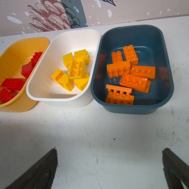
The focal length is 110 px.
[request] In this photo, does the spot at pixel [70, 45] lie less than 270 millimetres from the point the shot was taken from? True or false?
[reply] False.
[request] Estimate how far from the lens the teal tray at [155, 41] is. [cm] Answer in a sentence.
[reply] The teal tray at [155, 41] appears at a camera distance of 27.8 centimetres.
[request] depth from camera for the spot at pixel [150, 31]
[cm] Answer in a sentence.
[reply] The camera is separated from the spot at pixel [150, 31] by 27.9 centimetres.
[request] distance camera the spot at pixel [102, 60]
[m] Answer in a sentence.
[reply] The z-distance from the camera to the spot at pixel [102, 60] is 0.295 metres.
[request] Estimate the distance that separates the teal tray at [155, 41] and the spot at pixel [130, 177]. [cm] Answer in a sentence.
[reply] The distance separating the teal tray at [155, 41] and the spot at pixel [130, 177] is roughly 31.7 centimetres.
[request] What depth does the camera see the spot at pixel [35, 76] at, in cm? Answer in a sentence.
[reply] Looking through the camera, the spot at pixel [35, 76] is about 30.1 centimetres away.
